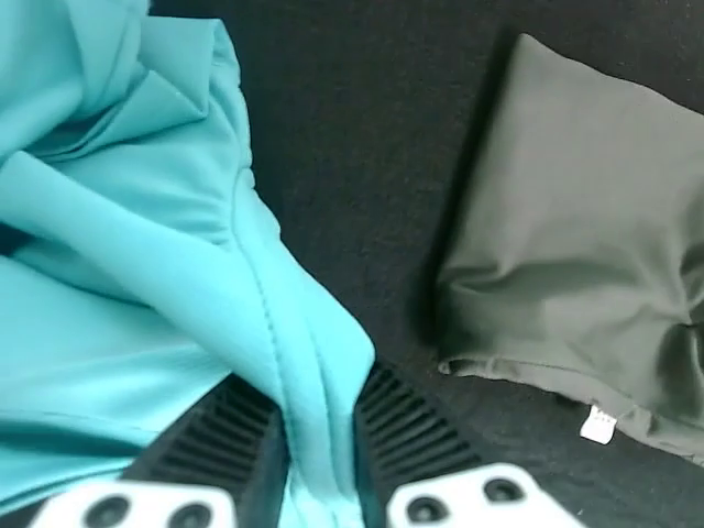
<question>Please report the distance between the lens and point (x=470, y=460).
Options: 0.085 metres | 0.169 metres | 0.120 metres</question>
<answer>0.085 metres</answer>
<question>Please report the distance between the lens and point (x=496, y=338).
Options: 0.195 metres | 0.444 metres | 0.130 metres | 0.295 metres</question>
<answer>0.195 metres</answer>
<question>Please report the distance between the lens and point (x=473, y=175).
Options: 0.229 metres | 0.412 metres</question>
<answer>0.229 metres</answer>
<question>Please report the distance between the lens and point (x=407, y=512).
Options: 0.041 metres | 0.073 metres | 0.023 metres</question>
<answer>0.073 metres</answer>
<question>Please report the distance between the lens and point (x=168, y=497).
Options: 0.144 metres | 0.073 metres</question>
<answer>0.073 metres</answer>
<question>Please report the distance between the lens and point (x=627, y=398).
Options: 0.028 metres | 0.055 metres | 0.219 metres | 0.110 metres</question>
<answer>0.219 metres</answer>
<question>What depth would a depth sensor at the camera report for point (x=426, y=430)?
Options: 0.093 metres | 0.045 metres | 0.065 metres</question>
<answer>0.093 metres</answer>
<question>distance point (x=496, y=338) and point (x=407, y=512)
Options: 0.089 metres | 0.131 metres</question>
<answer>0.131 metres</answer>
